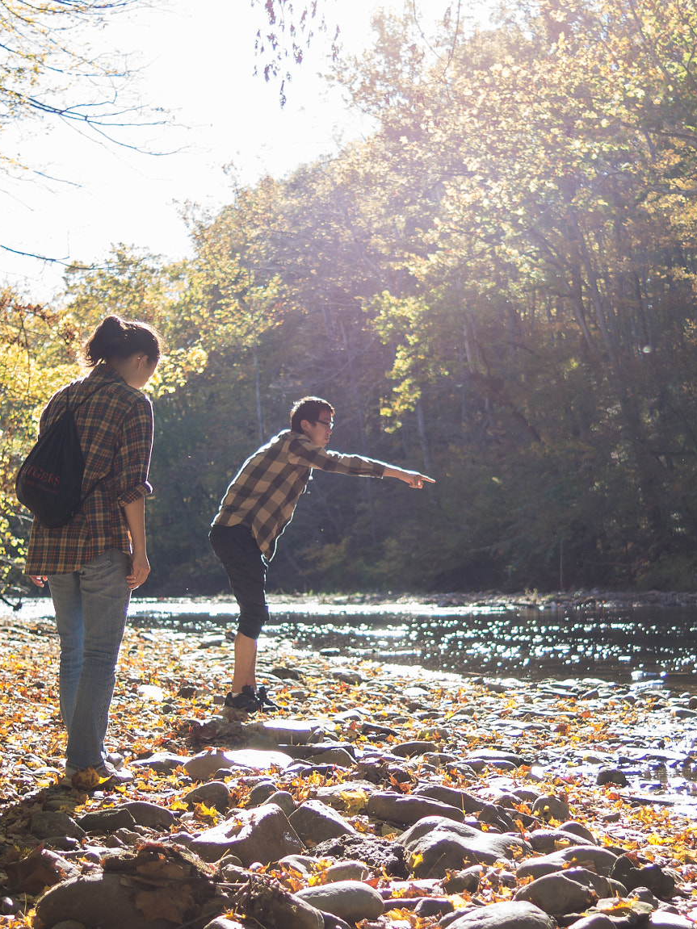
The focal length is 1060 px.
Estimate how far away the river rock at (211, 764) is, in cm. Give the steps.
Endpoints: (188, 775), (225, 753)
Actual span ≈ 17.8 cm
Span in pixels = √((225 - 188)² + (775 - 753)²) = 43 px
Depth = focal length × actual span / span in pixels = 1060 × 17.8 / 43 = 438.8 cm
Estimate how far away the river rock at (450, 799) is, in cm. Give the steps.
Endpoints: (417, 786), (482, 809)
Actual span ≈ 26.8 cm
Span in pixels = √((482 - 417)² + (809 - 786)²) = 69 px
Depth = focal length × actual span / span in pixels = 1060 × 26.8 / 69 = 411.7 cm
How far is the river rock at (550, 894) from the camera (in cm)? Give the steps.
Endpoints: (514, 897), (597, 898)
Actual span ≈ 23.5 cm
Span in pixels = √((597 - 514)² + (898 - 897)²) = 83 px
Depth = focal length × actual span / span in pixels = 1060 × 23.5 / 83 = 300.1 cm
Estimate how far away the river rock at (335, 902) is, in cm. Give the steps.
Endpoints: (294, 894), (384, 910)
Actual span ≈ 24.5 cm
Span in pixels = √((384 - 294)² + (910 - 894)²) = 91 px
Depth = focal length × actual span / span in pixels = 1060 × 24.5 / 91 = 285.4 cm
